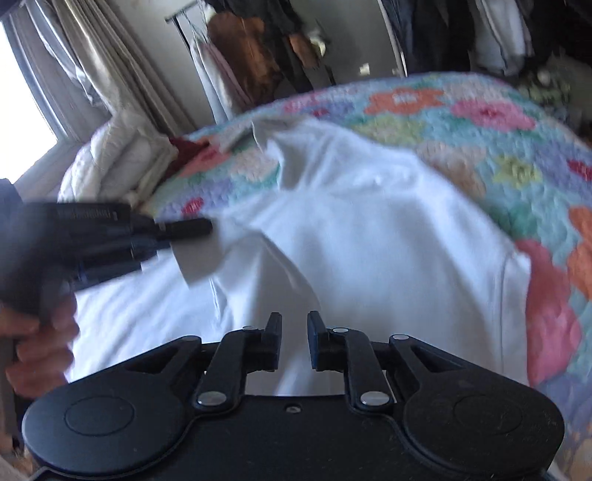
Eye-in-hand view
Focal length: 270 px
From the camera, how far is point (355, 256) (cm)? Close to 22.7 cm.
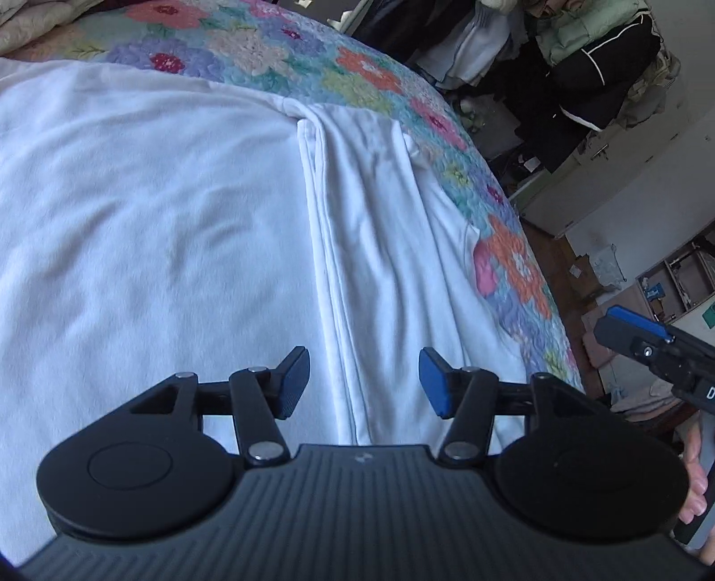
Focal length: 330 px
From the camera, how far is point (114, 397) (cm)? Close to 13.8 cm.
